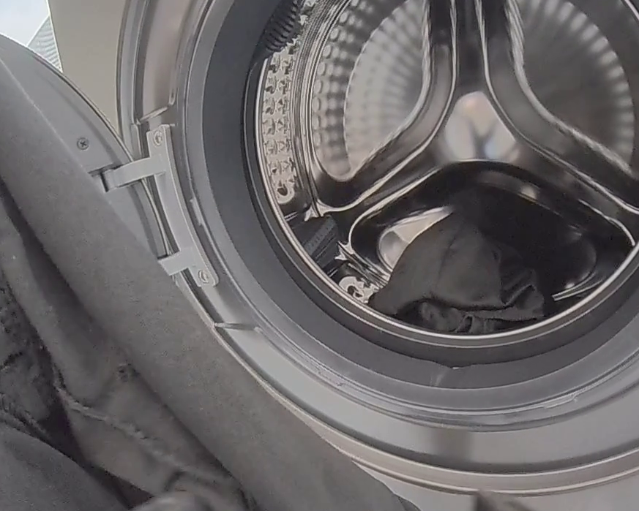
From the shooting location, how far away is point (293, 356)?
0.285 metres

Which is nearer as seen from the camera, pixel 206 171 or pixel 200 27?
pixel 200 27

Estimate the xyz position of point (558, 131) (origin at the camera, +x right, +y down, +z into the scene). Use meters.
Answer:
(0.263, -0.143, 0.375)

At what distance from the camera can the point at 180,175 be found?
281 mm

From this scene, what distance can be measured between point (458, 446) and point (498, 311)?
0.131m

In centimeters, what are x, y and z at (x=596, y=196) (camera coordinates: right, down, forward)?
(31.9, -7.6, 38.0)

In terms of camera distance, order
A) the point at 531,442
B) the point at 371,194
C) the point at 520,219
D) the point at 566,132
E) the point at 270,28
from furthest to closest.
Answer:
the point at 371,194 → the point at 520,219 → the point at 566,132 → the point at 270,28 → the point at 531,442

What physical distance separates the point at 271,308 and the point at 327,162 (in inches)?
13.05

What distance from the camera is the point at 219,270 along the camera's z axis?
0.965 feet

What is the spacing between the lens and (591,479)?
0.185 m

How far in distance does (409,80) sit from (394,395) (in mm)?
381

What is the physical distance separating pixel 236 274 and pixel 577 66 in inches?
16.46

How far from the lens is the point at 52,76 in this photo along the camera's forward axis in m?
0.225

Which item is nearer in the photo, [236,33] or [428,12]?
[236,33]

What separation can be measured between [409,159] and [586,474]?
390 mm

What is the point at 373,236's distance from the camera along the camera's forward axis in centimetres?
55.9

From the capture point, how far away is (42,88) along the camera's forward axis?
0.218 metres

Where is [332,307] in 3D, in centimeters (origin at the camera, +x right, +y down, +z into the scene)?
(1.1, 4.4, 32.0)

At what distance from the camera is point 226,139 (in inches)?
10.83

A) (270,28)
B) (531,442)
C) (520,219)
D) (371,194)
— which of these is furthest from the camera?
(371,194)

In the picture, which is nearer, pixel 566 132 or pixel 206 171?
pixel 206 171

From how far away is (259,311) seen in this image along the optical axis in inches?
11.20

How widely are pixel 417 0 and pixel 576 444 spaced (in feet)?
1.609
